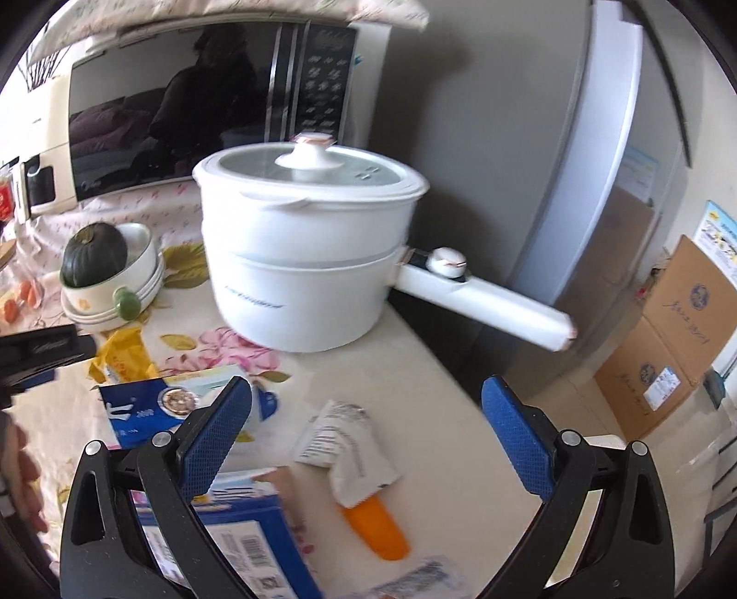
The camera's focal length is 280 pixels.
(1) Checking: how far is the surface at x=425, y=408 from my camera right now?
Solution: 10.8 inches
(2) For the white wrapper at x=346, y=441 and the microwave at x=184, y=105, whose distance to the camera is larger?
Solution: The microwave
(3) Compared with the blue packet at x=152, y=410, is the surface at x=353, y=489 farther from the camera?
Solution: Yes
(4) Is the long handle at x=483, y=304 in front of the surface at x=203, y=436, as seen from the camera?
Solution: No
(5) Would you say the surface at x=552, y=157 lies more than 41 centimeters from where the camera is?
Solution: No
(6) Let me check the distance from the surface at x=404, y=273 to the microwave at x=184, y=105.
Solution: 15.2 inches
